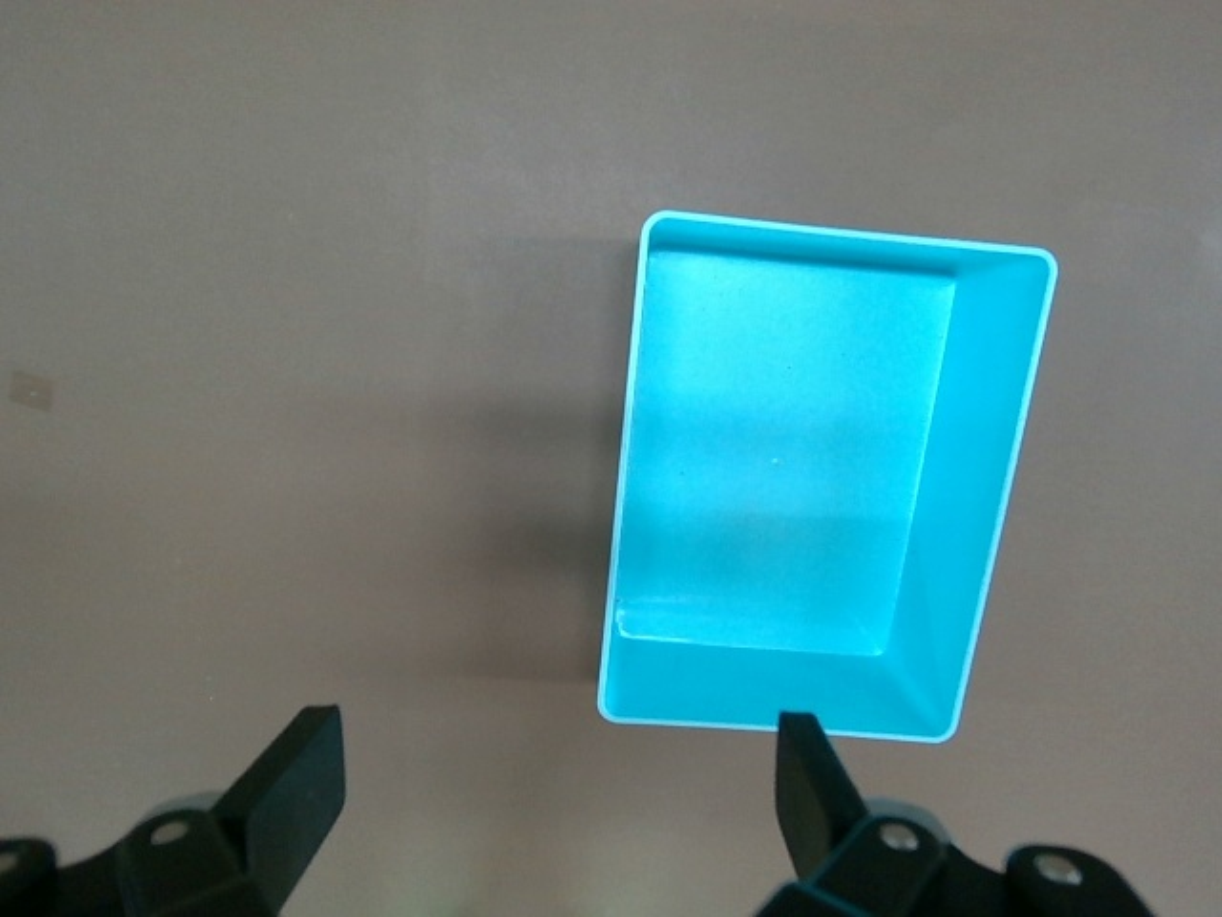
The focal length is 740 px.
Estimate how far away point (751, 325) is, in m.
0.524
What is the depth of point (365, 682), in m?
0.581
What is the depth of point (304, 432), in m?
0.533
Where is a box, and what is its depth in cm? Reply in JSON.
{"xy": [993, 480], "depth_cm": 46.2}
